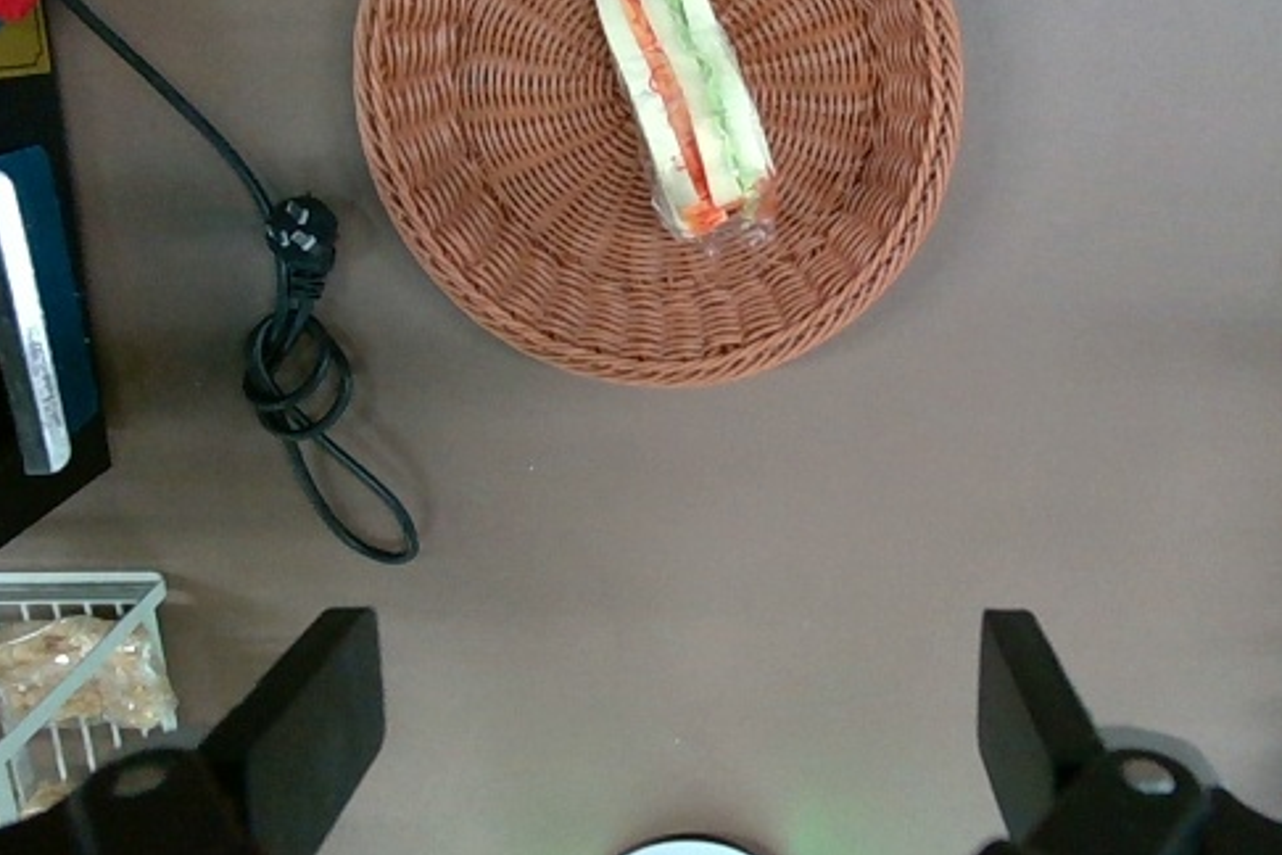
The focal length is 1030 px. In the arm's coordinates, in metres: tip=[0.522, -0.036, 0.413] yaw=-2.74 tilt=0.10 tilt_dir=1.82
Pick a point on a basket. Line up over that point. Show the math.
Basket: at (481, 217)
Going straight down, the gripper lands at: (746, 214)
Error right in the picture ≈ -0.141 m
Error up in the picture ≈ -0.007 m
Picture right, in the arm's axes = (cos(yaw), sin(yaw)) = (cos(-2.74), sin(-2.74)) = (-0.920, -0.391)
Picture up, in the arm's axes = (-sin(yaw), cos(yaw)) = (0.391, -0.920)
Move = error right × picture right + error up × picture up = -0.141 × (-0.920, -0.391) + (-0.007) × (0.391, -0.920) = (0.127, 0.062) m
New position = tip + move = (0.522, -0.036) + (0.127, 0.062) = (0.649, 0.026) m
Distance to move = √(0.127² + 0.062²) = 0.141 m
Lined up already (within 0.02 m)? 0.141 ≥ 0.02, so no
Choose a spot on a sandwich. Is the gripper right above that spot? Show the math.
Sandwich: at (681, 88)
Going straight down, the gripper lands at: (746, 214)
Error right in the picture ≈ -0.026 m
Error up in the picture ≈ 0.064 m
Picture right, in the arm's axes = (cos(yaw), sin(yaw)) = (cos(-2.74), sin(-2.74)) = (-0.920, -0.391)
Picture up, in the arm's axes = (-sin(yaw), cos(yaw)) = (0.391, -0.920)
Move = error right × picture right + error up × picture up = -0.026 × (-0.920, -0.391) + 0.064 × (0.391, -0.920) = (0.049, -0.049) m
New position = tip + move = (0.522, -0.036) + (0.049, -0.049) = (0.571, -0.085) m
Distance to move = √(0.049² + (-0.049)²) = 0.069 m
Lined up (within 0.02 m)? 0.069 ≥ 0.02, so no
